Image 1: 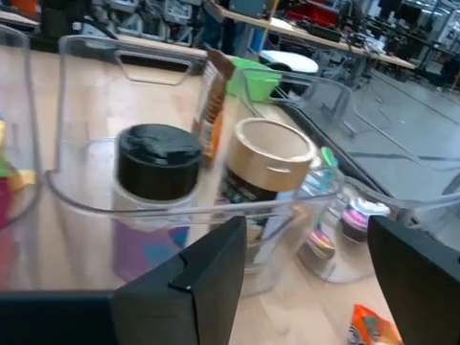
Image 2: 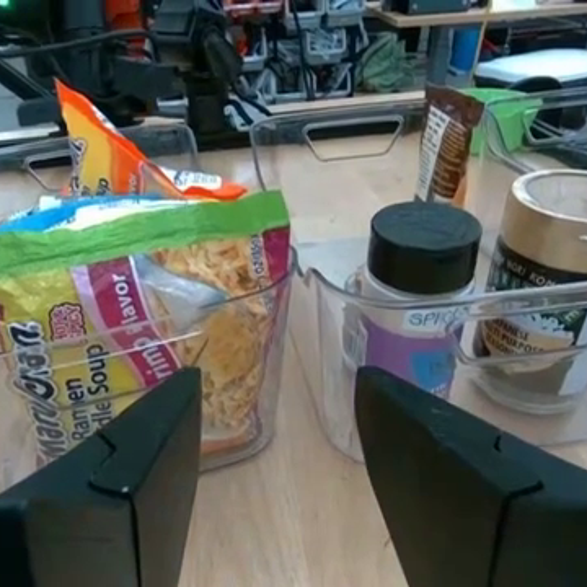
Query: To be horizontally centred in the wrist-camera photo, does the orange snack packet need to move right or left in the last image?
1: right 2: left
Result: 1
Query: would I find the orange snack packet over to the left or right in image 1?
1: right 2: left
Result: 1
